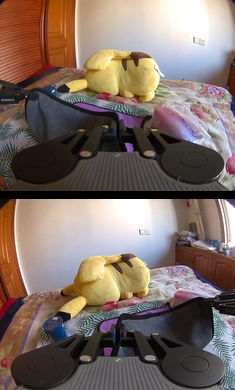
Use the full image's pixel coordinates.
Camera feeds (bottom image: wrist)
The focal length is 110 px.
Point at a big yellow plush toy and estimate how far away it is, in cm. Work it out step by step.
Location: (111, 282)
Edges: (91, 256), (106, 303)
Apparent size = √((106 − 91)² + (303 − 256)²) = 49 px
Actual size ≈ 22.0 cm
Distance from the camera = focal length × actual size ÷ apparent size = 110 × 22.0 ÷ 49 = 49.4 cm
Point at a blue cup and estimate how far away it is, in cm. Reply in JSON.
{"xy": [54, 328], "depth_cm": 25.4}
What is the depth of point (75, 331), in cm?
32.5
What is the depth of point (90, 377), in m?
0.04
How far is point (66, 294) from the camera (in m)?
0.59
